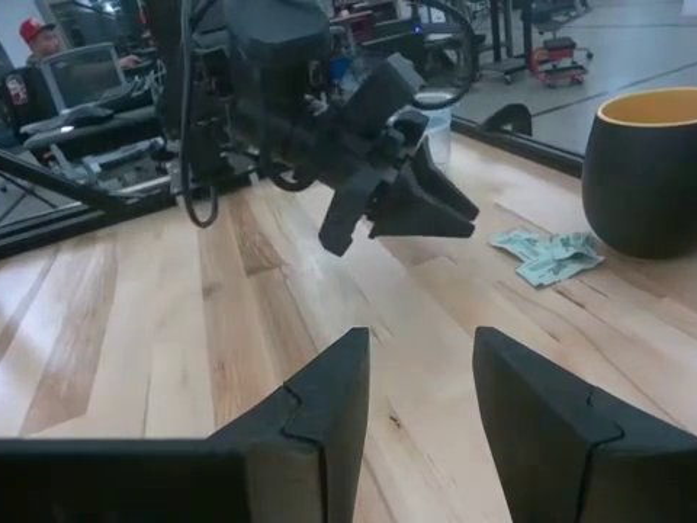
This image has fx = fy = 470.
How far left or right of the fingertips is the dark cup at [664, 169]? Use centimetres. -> For the dark cup at [664, 169]: 17.5 centimetres to the right.
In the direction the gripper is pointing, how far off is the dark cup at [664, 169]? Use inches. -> 8.3 inches along the approach axis.
